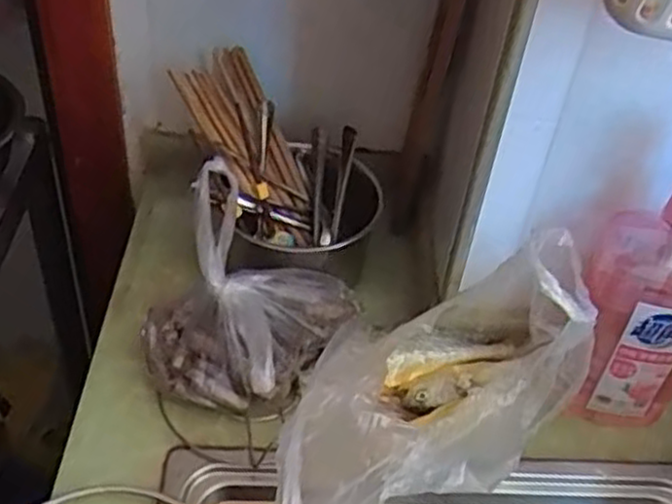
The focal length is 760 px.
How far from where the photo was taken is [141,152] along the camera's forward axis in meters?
0.851

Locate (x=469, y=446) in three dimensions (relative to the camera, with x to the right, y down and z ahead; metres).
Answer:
(0.091, 0.132, 0.516)

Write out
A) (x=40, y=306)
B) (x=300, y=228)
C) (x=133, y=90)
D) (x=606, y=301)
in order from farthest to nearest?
(x=40, y=306) > (x=133, y=90) > (x=300, y=228) > (x=606, y=301)

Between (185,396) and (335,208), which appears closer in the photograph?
(185,396)

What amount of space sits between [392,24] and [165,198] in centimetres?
29.9

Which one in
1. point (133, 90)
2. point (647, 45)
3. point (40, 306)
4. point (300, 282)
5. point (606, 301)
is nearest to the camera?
point (647, 45)

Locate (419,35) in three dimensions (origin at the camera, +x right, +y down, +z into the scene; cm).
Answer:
(8.1, -21.0, 73.8)

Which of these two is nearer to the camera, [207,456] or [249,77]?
[207,456]

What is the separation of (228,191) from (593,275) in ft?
1.018

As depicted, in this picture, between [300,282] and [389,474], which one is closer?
[389,474]

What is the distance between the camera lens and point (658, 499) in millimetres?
601

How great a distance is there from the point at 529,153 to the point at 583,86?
3.17 inches

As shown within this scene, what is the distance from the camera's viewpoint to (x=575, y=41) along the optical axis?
0.449 m

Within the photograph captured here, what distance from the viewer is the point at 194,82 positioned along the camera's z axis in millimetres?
745

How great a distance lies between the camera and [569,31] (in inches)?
17.39

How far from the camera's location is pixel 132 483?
0.565 meters

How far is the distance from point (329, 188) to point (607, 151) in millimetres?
282

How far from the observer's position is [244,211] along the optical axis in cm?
68.0

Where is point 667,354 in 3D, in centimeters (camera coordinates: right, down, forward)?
(25.3, 7.8, 57.2)

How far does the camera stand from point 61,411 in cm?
116.8

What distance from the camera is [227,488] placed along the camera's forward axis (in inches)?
22.43

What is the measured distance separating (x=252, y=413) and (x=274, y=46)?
0.356m

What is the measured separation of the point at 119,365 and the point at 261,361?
0.646 ft
